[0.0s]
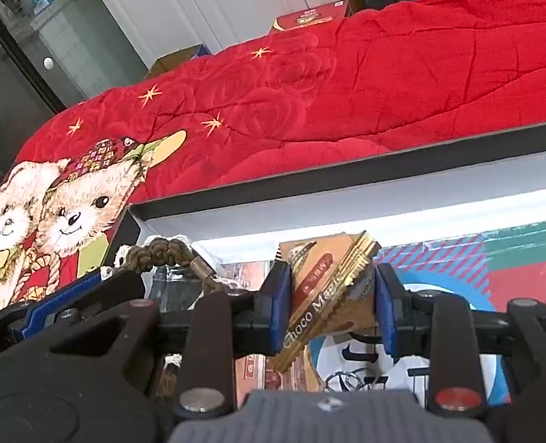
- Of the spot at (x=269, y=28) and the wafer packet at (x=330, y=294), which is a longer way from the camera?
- the spot at (x=269, y=28)
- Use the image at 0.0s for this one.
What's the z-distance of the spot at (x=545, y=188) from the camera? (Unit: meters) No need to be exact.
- approx. 0.17 m
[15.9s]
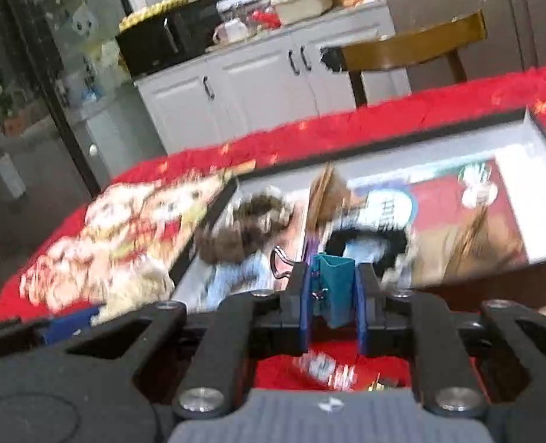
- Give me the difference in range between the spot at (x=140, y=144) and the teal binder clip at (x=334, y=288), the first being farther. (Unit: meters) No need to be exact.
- approx. 2.28 m
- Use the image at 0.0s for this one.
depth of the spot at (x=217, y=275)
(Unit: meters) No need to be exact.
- approx. 0.23 m
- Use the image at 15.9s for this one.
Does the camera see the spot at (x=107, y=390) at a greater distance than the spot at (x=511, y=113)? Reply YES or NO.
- NO
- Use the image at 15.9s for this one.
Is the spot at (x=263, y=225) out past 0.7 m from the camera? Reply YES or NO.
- NO
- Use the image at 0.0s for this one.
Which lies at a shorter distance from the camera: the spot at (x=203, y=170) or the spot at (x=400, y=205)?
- the spot at (x=400, y=205)
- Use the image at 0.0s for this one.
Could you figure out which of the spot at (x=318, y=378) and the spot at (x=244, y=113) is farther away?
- the spot at (x=244, y=113)
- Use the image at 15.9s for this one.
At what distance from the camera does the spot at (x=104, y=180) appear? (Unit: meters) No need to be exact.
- approx. 2.14 m
